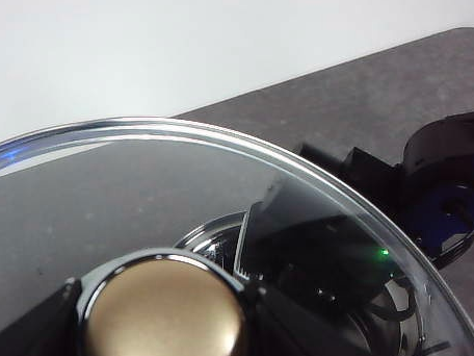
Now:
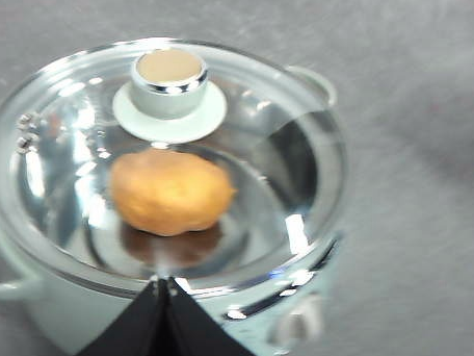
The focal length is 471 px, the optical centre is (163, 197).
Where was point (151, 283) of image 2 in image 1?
on the gripper
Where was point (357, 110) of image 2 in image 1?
hidden
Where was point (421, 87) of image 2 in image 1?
out of view
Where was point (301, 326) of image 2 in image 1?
out of view
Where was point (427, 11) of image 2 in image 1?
out of view
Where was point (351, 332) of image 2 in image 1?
out of view
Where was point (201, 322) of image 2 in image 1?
on the gripper
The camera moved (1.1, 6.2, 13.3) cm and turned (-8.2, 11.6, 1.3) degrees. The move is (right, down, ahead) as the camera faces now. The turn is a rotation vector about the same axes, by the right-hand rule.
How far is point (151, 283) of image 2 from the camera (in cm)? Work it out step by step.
Match in image 1: it moves with the camera, so can't triangulate
Estimated depth: about 12.5 cm
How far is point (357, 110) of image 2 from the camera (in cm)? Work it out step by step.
Match in image 1: hidden, so can't triangulate
Estimated depth: about 55.5 cm
